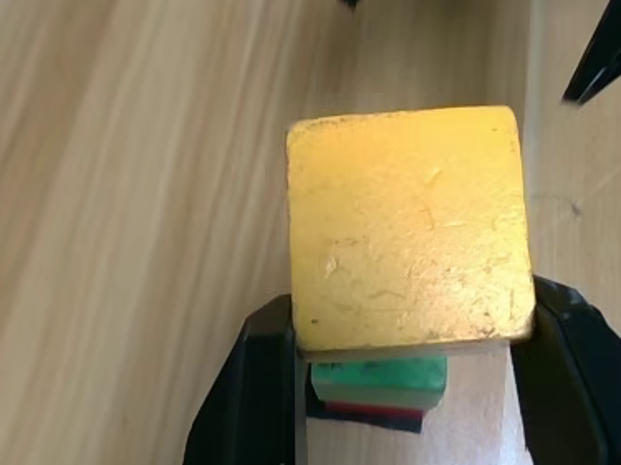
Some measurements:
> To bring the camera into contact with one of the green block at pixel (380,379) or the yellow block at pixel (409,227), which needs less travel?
the yellow block
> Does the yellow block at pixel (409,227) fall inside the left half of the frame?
no
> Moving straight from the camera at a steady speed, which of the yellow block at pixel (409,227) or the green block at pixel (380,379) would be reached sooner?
the yellow block
